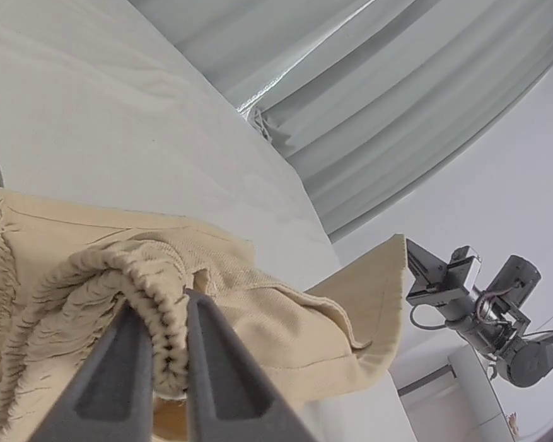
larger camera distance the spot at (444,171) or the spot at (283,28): The spot at (444,171).
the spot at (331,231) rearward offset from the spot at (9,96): 208.2 cm.
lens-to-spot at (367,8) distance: 116.1 cm.
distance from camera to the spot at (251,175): 87.7 cm.
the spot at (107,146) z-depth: 33.4 cm.
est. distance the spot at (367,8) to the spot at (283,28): 37.0 cm.
